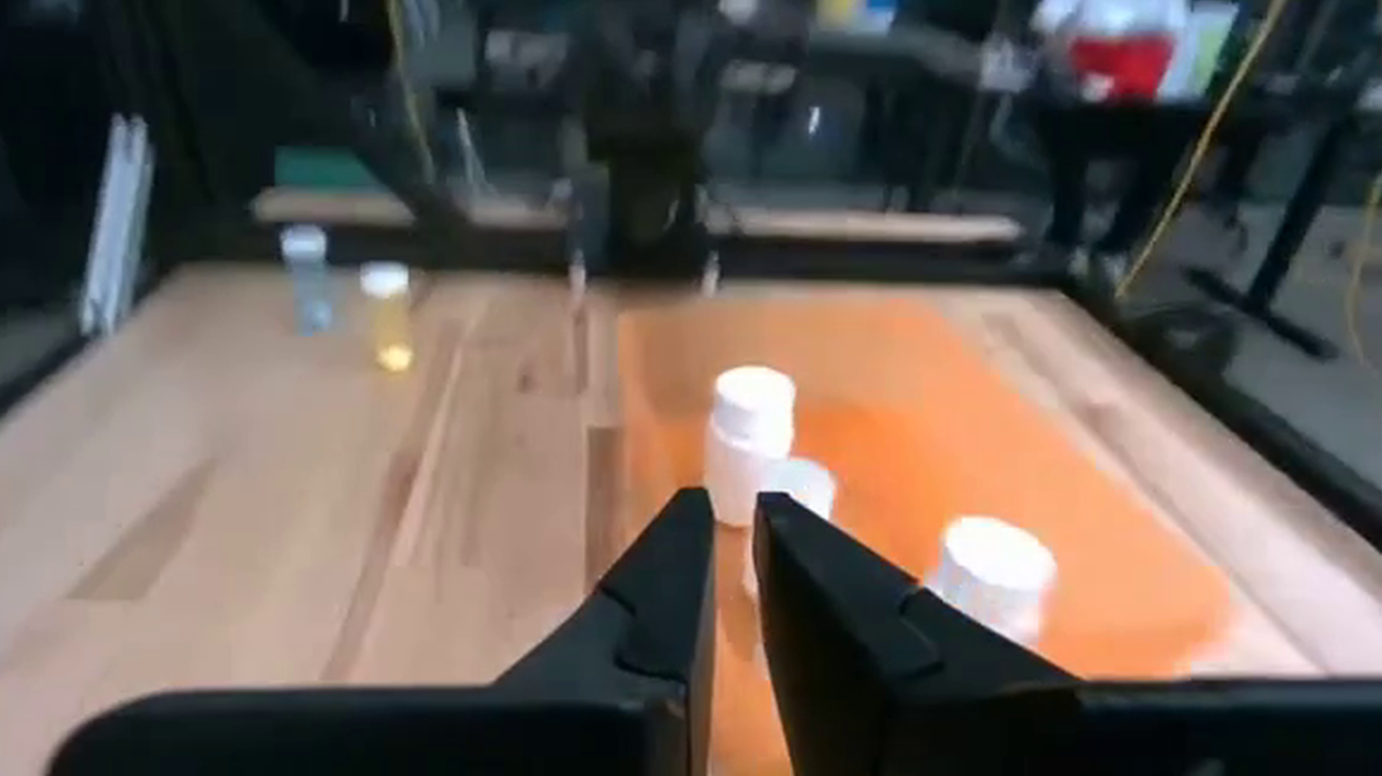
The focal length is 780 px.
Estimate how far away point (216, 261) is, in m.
0.60
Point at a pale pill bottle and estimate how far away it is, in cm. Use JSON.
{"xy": [383, 280], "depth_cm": 45.7}
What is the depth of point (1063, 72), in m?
2.20
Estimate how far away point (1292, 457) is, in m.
0.45
